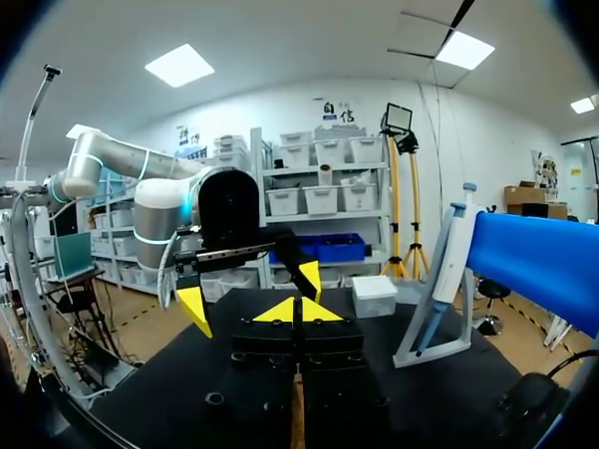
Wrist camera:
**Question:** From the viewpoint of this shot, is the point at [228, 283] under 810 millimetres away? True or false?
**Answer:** false

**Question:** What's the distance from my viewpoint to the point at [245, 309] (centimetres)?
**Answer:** roughly 57.0 centimetres

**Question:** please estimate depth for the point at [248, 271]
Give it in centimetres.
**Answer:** roughly 221.4 centimetres

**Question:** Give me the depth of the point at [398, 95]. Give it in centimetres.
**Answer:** roughly 205.9 centimetres

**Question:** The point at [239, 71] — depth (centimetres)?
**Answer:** roughly 185.6 centimetres

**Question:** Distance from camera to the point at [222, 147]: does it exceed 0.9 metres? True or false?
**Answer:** true

